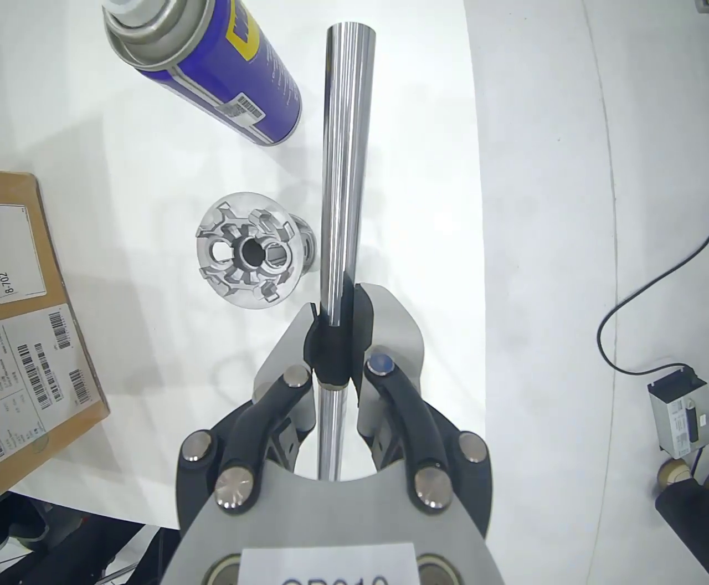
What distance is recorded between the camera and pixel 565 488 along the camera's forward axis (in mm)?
821

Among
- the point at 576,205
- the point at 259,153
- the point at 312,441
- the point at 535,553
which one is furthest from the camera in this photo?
the point at 535,553

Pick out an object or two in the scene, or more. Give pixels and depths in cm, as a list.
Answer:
- steel rod (343, 166): 9.3 cm

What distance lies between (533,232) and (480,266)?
2.129 feet

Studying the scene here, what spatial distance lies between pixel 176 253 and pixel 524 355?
0.859 m

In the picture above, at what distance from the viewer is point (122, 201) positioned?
20.3 cm

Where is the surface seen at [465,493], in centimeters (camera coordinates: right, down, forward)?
(2.7, 4.4, 5.9)

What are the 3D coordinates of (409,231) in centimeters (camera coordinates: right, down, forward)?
(4.2, -4.1, 17.6)

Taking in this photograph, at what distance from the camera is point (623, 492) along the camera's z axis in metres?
0.794

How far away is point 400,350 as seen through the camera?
0.087 m

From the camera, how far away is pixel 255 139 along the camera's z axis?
0.162 meters

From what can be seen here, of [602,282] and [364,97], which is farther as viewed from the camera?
[602,282]

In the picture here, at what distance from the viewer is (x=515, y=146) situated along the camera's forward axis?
2.075 ft

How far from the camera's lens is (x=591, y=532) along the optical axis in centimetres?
84.5

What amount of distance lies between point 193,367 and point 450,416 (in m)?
0.215

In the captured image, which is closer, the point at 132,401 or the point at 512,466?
the point at 132,401

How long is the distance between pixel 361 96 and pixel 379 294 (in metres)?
0.069

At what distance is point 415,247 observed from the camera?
7.03 inches
